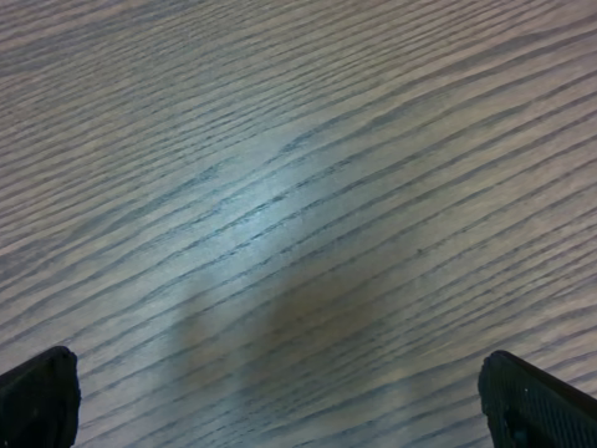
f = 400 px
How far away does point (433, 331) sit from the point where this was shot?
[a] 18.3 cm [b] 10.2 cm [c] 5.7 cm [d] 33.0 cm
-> a
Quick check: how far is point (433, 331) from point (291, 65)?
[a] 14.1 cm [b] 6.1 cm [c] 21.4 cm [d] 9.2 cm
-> a
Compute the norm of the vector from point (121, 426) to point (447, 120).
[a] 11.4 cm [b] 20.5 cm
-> b
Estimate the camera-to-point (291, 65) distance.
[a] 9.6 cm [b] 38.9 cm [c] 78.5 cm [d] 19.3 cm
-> d
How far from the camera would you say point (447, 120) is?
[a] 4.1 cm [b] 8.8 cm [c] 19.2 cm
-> c
